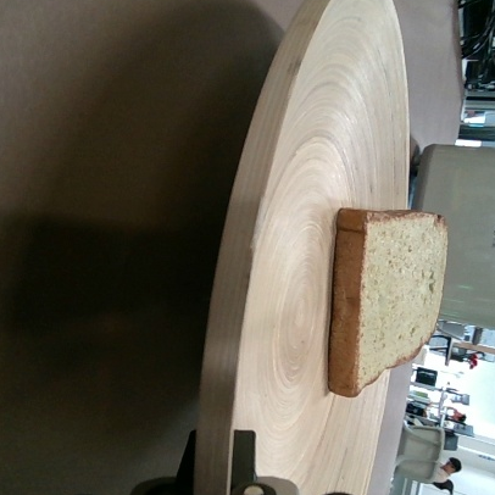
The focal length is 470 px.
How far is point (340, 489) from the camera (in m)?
0.306
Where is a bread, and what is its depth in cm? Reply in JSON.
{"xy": [390, 252], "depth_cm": 28.1}
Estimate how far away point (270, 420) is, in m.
0.207
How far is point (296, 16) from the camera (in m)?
0.142
